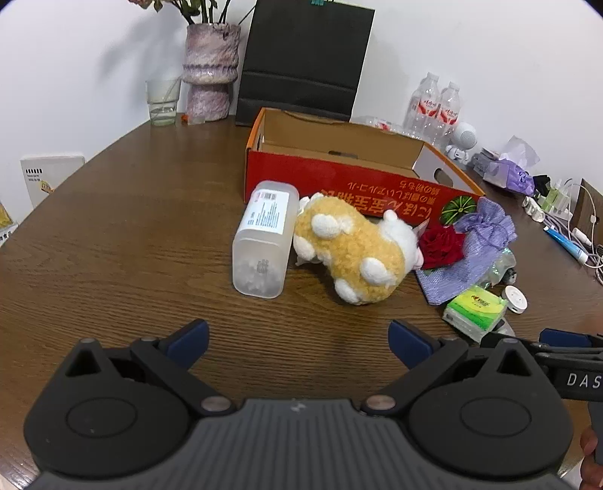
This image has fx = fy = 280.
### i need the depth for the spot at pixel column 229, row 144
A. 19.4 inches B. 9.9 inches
A

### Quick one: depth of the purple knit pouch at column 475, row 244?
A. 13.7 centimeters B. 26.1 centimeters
B

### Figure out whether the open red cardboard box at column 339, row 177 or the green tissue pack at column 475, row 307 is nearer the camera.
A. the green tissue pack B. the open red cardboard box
A

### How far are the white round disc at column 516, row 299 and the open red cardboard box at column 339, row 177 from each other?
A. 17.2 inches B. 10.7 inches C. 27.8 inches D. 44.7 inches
B

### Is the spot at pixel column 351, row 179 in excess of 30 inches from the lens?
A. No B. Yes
A

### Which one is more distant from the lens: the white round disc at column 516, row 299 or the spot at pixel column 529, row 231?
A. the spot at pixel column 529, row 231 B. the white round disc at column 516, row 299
A

